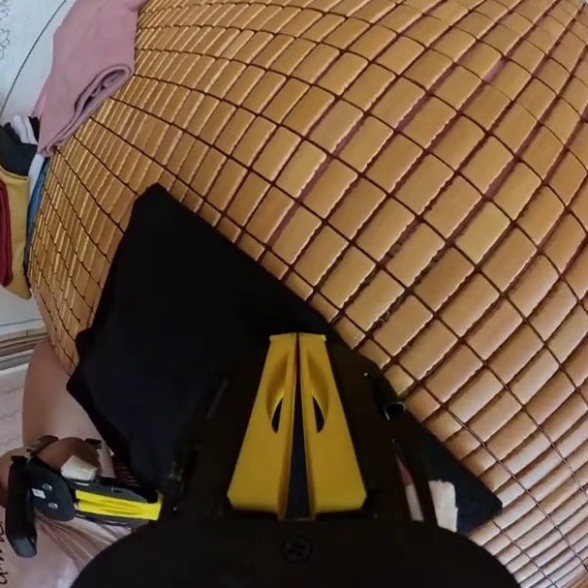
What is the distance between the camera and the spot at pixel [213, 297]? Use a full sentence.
As far as I can tell, the spot at pixel [213, 297] is 7.7 in from the camera.
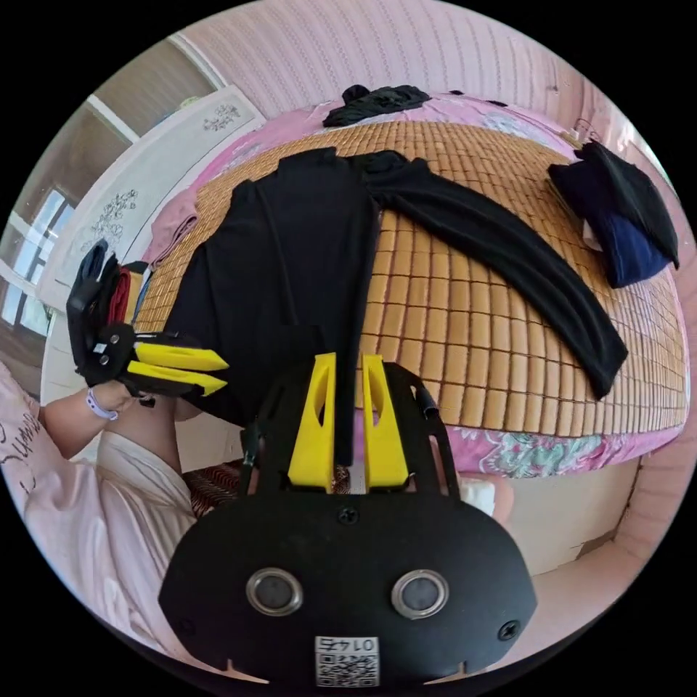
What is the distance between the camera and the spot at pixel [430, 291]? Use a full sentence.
As far as I can tell, the spot at pixel [430, 291] is 8.6 in from the camera.
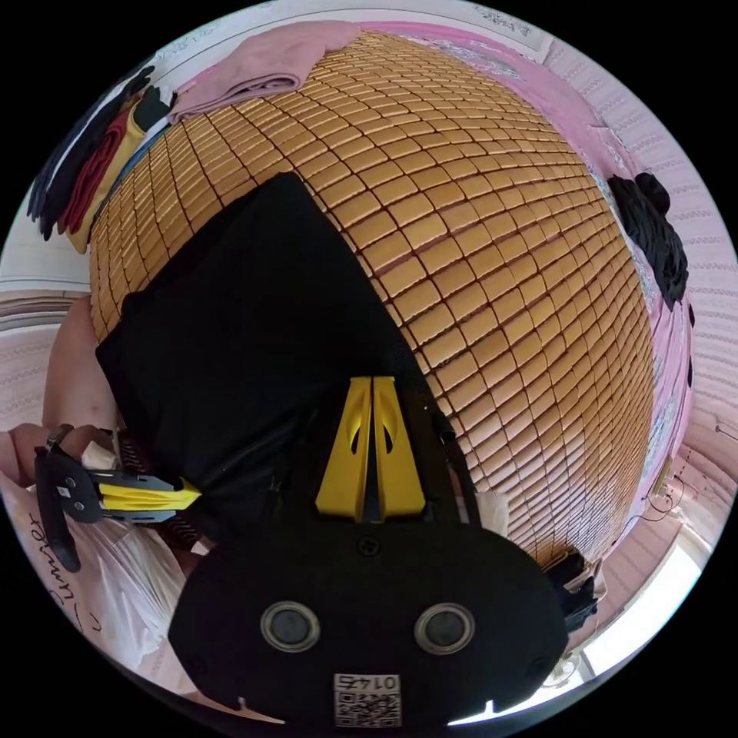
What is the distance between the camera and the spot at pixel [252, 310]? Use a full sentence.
As far as I can tell, the spot at pixel [252, 310] is 5.7 in from the camera.
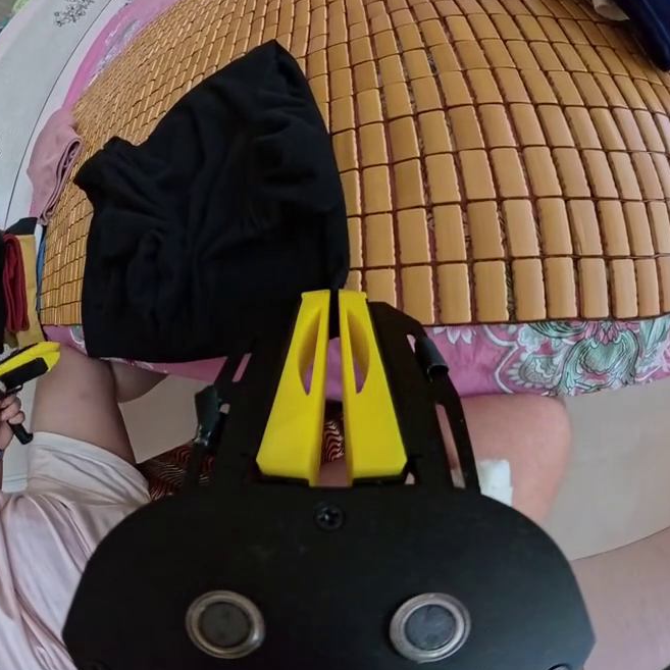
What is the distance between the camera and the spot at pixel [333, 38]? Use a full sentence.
As far as I can tell, the spot at pixel [333, 38] is 7.6 in from the camera.
